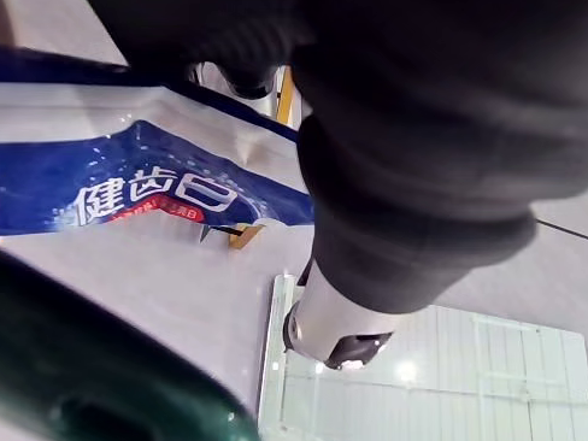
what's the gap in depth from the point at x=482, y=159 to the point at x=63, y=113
2.5 centimeters
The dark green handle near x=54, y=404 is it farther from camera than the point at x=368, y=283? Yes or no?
no
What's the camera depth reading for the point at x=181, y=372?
7.3 centimeters
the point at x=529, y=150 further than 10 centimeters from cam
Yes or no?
no
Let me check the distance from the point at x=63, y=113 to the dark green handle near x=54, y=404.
6.5 centimeters
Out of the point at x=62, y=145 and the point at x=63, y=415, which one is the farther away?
the point at x=62, y=145
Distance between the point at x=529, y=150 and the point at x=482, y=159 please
0.8 centimeters
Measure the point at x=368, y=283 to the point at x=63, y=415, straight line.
7.3 centimeters
